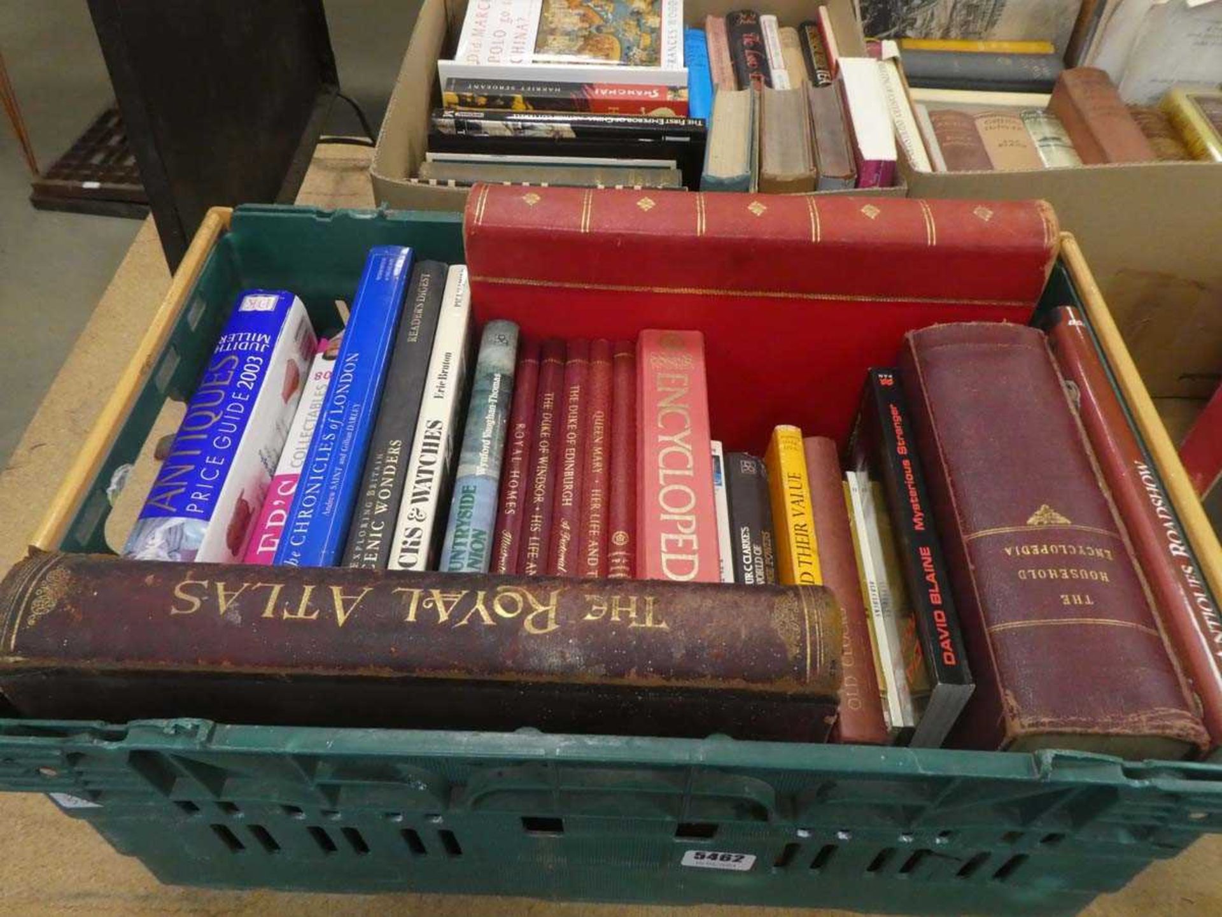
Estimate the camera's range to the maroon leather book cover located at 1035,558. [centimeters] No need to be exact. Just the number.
61

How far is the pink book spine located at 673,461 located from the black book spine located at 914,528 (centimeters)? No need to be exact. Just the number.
14

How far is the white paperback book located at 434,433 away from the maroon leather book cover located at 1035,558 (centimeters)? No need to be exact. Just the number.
34

